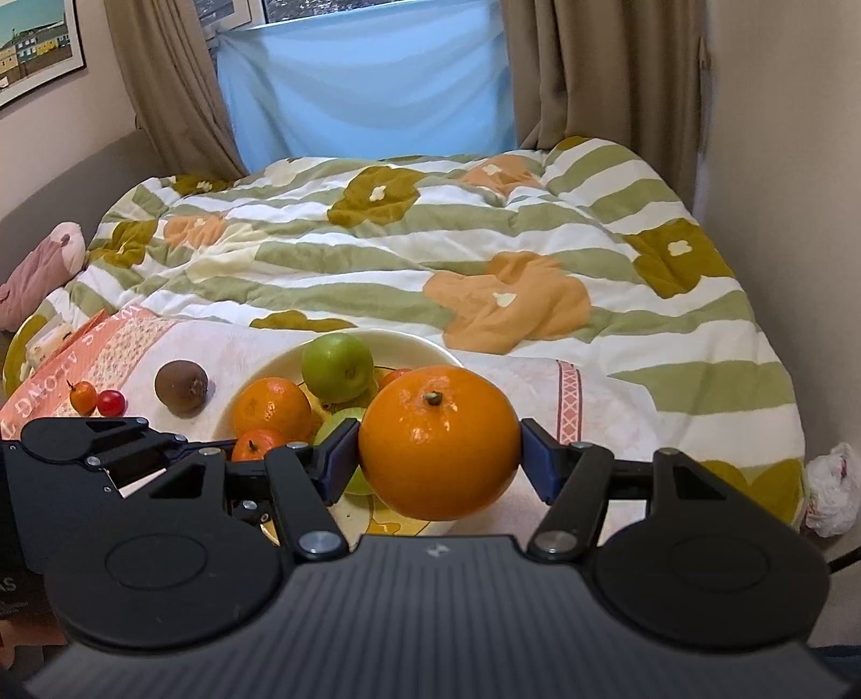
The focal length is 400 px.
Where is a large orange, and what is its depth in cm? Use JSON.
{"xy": [439, 441], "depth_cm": 11.3}
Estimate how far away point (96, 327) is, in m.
0.437
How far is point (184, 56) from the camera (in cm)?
103.6
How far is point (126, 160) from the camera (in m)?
1.170
